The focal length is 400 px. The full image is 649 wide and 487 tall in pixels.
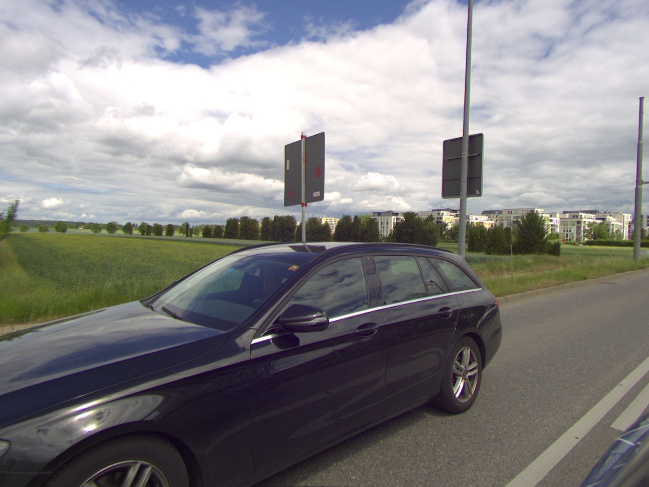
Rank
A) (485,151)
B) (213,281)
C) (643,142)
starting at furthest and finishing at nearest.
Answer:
1. (643,142)
2. (485,151)
3. (213,281)

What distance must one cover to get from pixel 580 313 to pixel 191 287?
26.5 ft

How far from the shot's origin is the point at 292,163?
257 inches

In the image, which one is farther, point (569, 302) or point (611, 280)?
point (611, 280)

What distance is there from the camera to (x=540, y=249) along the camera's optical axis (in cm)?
4329

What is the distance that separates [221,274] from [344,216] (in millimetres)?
63300

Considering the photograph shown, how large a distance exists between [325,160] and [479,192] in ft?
20.8

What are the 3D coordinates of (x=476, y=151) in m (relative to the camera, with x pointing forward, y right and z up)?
(10.86, 4.03, 2.37)

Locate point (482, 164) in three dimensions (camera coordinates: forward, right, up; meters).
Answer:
(10.75, 4.12, 1.98)

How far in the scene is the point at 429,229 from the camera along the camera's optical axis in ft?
178

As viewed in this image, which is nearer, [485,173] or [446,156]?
[485,173]

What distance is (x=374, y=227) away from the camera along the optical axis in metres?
61.9

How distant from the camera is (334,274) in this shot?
3.28 meters

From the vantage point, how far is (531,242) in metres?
43.9

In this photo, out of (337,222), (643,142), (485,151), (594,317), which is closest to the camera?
(594,317)

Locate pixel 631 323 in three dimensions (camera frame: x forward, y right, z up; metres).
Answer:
(7.62, 5.59, -1.40)

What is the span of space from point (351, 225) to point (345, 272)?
2449 inches

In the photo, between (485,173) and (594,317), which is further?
(485,173)

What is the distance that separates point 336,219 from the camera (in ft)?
222

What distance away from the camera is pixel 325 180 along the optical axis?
5958mm

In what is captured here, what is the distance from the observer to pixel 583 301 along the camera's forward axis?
33.1ft

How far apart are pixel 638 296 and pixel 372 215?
50979 mm

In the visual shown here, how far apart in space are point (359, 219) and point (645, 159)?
133 feet
